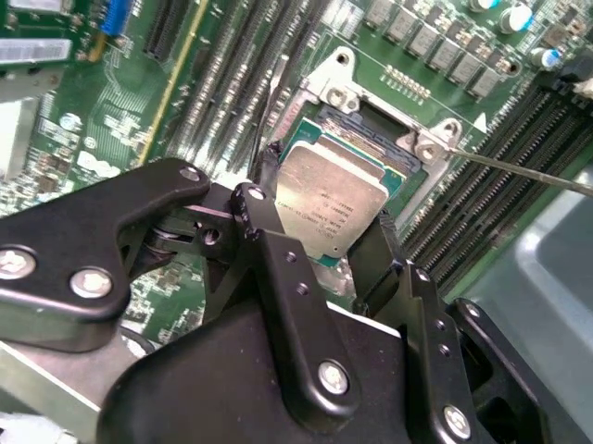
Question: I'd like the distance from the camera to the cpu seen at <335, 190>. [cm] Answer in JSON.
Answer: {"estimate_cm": 14.0}

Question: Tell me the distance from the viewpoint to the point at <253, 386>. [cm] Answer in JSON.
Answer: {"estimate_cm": 6.1}

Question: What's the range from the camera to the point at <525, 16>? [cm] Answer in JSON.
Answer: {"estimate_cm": 13.4}

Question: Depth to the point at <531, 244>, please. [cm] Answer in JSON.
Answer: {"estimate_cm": 17.6}

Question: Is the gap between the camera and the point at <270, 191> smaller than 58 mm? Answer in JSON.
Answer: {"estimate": false}

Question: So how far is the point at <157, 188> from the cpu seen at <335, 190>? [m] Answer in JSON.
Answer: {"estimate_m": 0.069}

